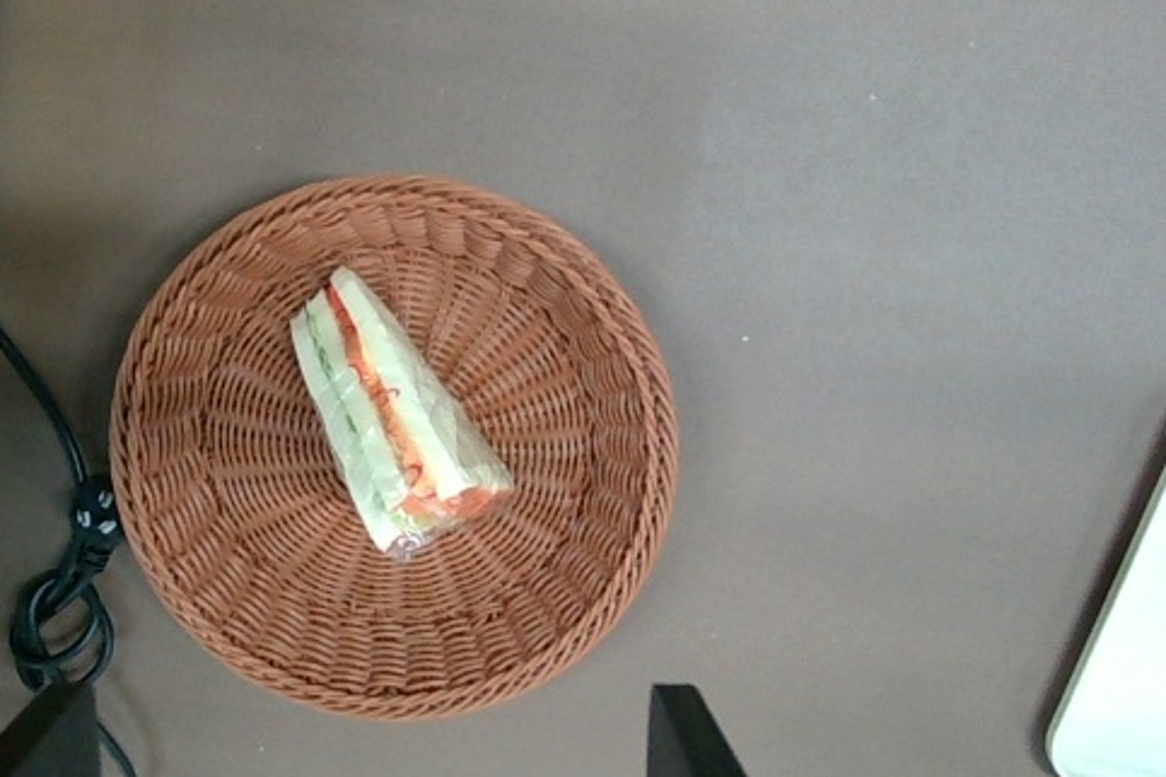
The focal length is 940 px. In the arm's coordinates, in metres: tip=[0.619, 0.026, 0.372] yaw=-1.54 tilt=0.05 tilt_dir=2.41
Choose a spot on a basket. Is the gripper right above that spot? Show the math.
Basket: at (216, 604)
Going straight down, the gripper lands at: (440, 388)
Gap right in the picture ≈ -0.127 m
Gap up in the picture ≈ -0.128 m
Picture right, in the arm's axes = (cos(yaw), sin(yaw)) = (cos(-1.54), sin(-1.54)) = (0.031, -1.000)
Picture up, in the arm's axes = (-sin(yaw), cos(yaw)) = (1.000, 0.031)
Move = gap right · picture right + gap up · picture up = -0.127 · (0.031, -1.000) + (-0.128) · (1.000, 0.031) = (-0.132, 0.123) m
Target = tip + move = (0.619, 0.026) + (-0.132, 0.123) = (0.487, 0.149) m
Length of the move = √((-0.132)² + 0.123²) = 0.180 m
Lined up (within 0.02 m)? 0.180 ≥ 0.02, so no
